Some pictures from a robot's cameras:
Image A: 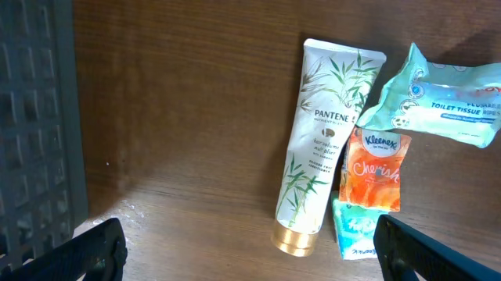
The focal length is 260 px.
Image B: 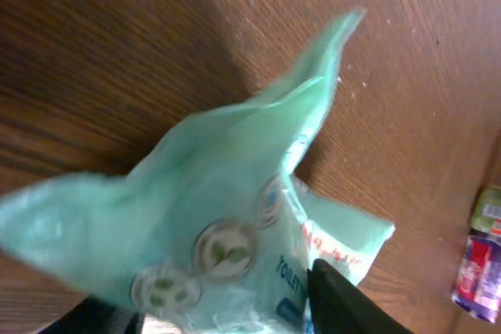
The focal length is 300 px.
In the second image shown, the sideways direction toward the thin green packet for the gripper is left.
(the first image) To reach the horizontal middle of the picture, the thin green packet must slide left.
